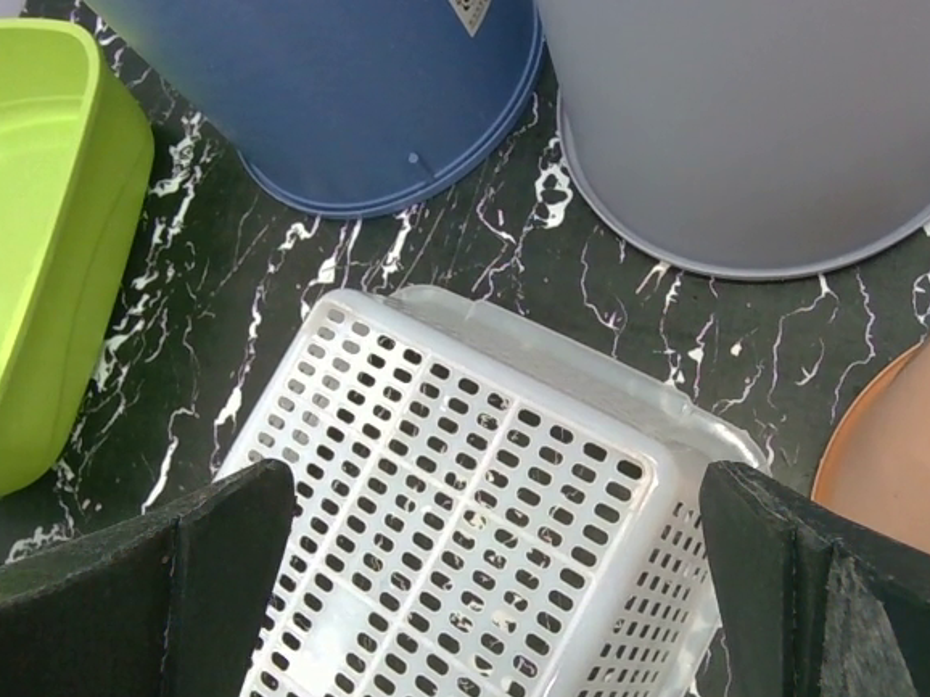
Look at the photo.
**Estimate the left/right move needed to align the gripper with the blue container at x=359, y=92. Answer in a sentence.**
For the fingers to line up with the blue container at x=359, y=92, the hand should shift 8.1 centimetres left.

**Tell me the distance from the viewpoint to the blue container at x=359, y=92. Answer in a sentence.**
From where the picture was taken, the blue container at x=359, y=92 is about 37.8 centimetres away.

